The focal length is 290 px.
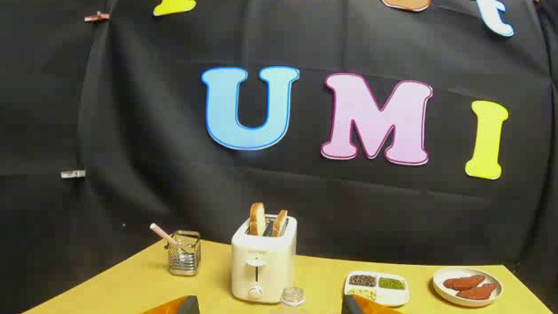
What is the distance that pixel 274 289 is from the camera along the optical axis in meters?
0.57

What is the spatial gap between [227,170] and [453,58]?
0.94 metres

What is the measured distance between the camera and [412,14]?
0.89m

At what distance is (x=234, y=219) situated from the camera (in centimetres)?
94.5

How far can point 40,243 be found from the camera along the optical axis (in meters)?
0.74

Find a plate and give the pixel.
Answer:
(468,287)

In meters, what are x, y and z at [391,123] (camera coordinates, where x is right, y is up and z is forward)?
(0.364, 0.131, 0.899)

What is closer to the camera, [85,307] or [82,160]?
[85,307]

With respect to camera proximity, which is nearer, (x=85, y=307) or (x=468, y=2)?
(x=85, y=307)

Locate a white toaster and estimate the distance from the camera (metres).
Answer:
(262, 258), 0.568 metres

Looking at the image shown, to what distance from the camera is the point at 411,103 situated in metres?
0.89

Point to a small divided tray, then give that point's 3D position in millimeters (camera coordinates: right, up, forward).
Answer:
(378, 287), at (259, -380, 653)

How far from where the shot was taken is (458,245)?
86.4 centimetres

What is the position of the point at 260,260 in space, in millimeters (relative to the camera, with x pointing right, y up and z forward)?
(-39, -245, 567)

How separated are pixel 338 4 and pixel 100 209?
128.8cm

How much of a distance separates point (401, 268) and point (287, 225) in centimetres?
43.0

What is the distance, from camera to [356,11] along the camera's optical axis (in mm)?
910

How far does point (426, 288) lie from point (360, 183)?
16.91 inches

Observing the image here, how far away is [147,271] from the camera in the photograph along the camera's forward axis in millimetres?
723

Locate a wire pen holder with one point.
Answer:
(184,253)

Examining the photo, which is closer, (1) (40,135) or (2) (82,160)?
(1) (40,135)
